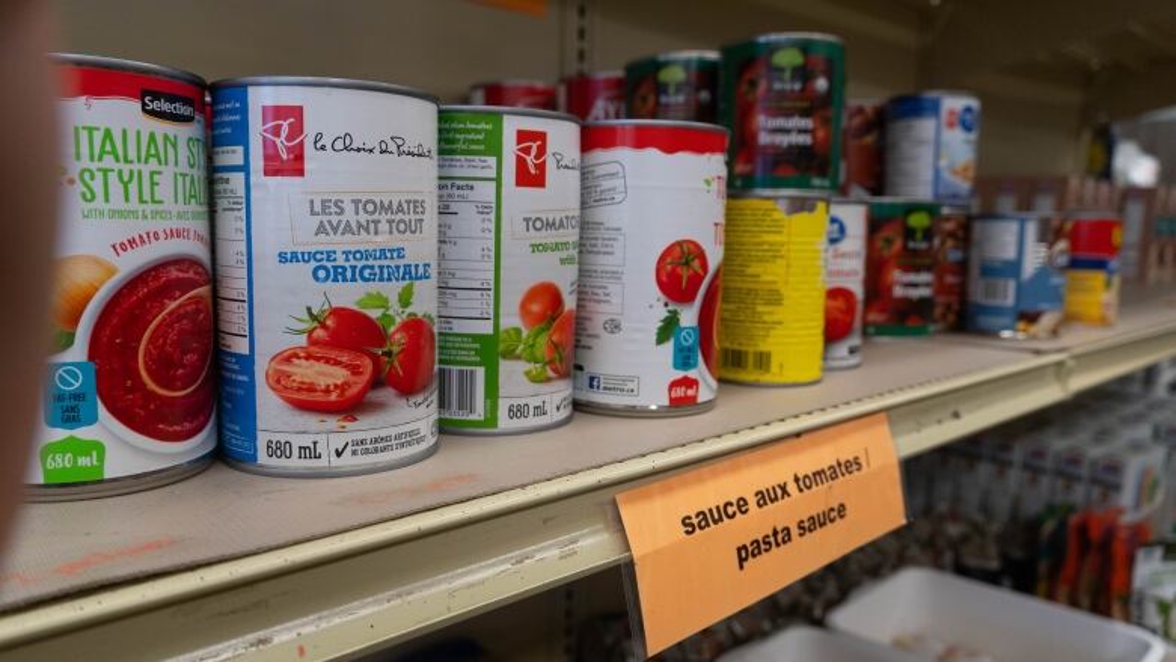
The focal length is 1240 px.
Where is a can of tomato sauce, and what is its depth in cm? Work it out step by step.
Pixel: (128, 287)
Opposite edges: (119, 492), (137, 64)
Size in pixels = √((137 − 119)² + (492 − 64)²) = 428 px
Physical size ≈ 14.5 cm
Depth = focal length × physical size ÷ size in pixels = 1240 × 14.5 ÷ 428 = 42.0 cm
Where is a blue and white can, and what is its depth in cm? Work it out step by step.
Pixel: (324, 273)
Opposite edges: (318, 80), (330, 472)
Size in pixels = √((330 − 318)² + (472 − 80)²) = 392 px
Physical size ≈ 14.0 cm
Depth = focal length × physical size ÷ size in pixels = 1240 × 14.0 ÷ 392 = 44.3 cm
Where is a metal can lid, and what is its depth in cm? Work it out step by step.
Pixel: (324, 85)
Opposite edges: (213, 82), (439, 100)
Size in pixels = √((439 − 213)² + (100 − 82)²) = 227 px
Physical size ≈ 7.8 cm
Depth = focal length × physical size ÷ size in pixels = 1240 × 7.8 ÷ 227 = 42.6 cm
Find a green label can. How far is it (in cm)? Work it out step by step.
Pixel: (507, 266)
Opposite edges: (504, 432), (510, 109)
Size in pixels = √((510 − 504)² + (432 − 109)²) = 323 px
Physical size ≈ 13.3 cm
Depth = focal length × physical size ÷ size in pixels = 1240 × 13.3 ÷ 323 = 51.1 cm
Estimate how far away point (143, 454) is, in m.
0.431
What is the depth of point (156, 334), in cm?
43.0
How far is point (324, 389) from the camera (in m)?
0.443
